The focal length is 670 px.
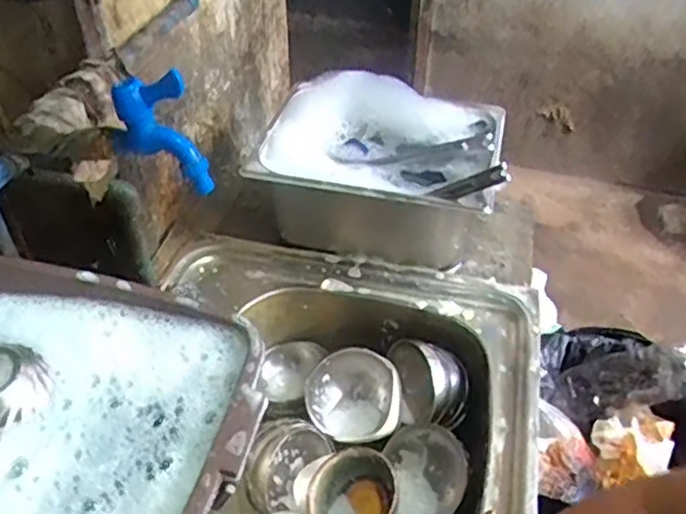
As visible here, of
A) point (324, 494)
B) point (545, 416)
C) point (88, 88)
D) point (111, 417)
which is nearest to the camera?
point (111, 417)

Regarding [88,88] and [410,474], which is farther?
[410,474]

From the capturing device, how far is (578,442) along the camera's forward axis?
103.6 cm

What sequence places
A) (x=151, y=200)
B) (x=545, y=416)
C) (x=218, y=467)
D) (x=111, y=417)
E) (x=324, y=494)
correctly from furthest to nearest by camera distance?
(x=545, y=416) > (x=151, y=200) > (x=324, y=494) > (x=111, y=417) > (x=218, y=467)

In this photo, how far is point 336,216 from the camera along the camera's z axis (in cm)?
87.9

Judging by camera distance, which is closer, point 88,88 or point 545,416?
point 88,88

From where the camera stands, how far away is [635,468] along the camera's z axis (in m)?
1.049

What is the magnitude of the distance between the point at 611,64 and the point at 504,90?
0.317 metres

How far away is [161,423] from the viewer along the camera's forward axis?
52.8 centimetres

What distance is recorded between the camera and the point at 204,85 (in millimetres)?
953

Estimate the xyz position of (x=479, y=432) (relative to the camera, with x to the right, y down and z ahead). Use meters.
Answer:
(0.156, 0.200, 0.759)

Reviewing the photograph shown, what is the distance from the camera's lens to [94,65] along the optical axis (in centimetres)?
66.0

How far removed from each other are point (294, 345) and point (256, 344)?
32.7 cm

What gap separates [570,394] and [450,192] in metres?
0.563

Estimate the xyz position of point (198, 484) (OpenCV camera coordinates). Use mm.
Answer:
(-103, 162, 474)

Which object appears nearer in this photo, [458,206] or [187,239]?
[458,206]

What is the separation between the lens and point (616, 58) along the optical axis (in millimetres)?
1980

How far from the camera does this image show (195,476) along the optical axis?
1.606 ft

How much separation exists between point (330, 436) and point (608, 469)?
1.697 feet

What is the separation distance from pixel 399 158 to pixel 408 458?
1.244 feet

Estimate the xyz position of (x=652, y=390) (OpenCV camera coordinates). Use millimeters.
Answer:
(514, 222, 1103)

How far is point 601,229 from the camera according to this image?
2.035 meters

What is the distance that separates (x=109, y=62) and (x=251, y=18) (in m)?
0.443
